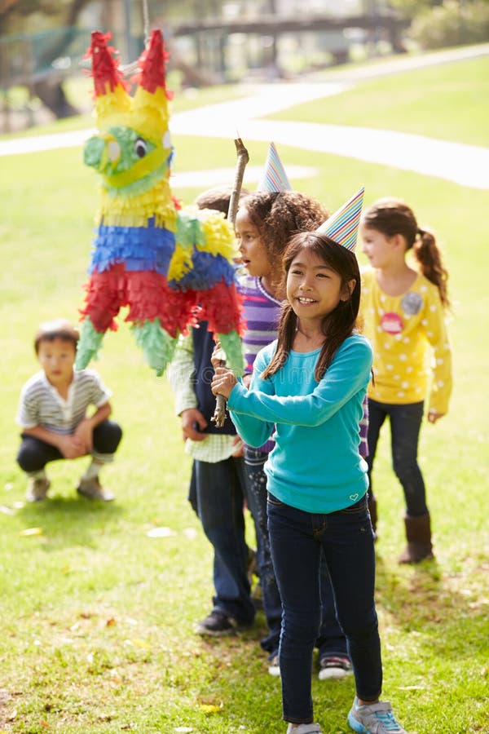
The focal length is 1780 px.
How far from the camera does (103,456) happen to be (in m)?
8.30

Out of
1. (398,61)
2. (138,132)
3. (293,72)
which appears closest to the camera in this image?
(138,132)

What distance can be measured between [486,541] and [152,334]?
339 cm

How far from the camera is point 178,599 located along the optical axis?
6361 millimetres

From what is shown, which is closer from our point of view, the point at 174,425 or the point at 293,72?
the point at 174,425

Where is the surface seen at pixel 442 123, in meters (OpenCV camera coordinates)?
(3.37, -4.14, 30.25)

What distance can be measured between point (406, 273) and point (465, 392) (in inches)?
180

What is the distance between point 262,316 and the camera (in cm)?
523

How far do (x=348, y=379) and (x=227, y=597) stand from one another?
1.95 m

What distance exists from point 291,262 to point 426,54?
1978 inches

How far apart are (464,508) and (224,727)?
319 cm

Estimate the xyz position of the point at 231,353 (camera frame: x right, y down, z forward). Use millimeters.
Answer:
(-31, -34, 4427)

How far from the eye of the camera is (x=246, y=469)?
17.7 feet

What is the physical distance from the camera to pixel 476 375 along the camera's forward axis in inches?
466

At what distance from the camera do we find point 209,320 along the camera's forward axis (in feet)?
14.6

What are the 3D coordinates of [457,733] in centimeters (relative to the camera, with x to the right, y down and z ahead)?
(55, 95, 460)

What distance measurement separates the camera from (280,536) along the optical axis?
430 centimetres

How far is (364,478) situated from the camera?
14.1ft

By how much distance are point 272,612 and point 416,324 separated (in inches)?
62.0

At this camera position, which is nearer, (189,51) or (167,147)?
(167,147)

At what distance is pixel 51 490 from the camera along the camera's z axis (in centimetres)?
874

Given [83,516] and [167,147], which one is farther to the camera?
[83,516]

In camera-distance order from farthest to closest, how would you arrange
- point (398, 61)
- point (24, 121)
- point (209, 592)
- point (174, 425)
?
point (398, 61) → point (24, 121) → point (174, 425) → point (209, 592)
